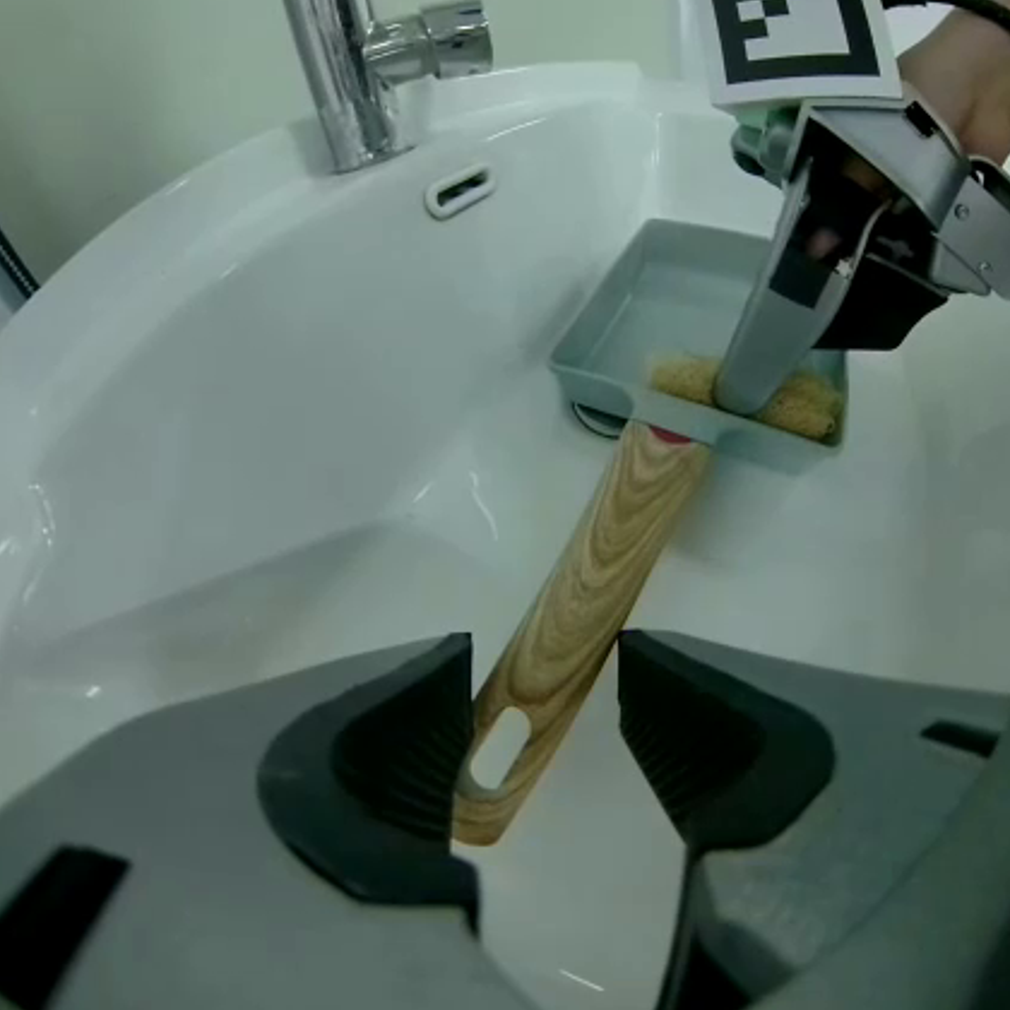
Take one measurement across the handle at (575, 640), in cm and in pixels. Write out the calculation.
Actual size: about 2.8 cm
Edges: (527, 613), (607, 658)
Size in pixels = sqrt((607 - 527)^2 + (658 - 613)^2) = 92 px
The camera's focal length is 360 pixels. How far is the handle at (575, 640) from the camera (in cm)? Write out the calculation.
Depth = focal length * actual size / size in pixels = 360 * 2.8 / 92 = 11.0 cm
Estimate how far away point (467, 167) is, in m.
0.160
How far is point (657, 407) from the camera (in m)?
0.168
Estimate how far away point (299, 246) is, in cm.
11.5
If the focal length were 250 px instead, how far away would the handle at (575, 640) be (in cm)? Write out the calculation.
Depth = focal length * actual size / size in pixels = 250 * 2.8 / 92 = 7.6 cm
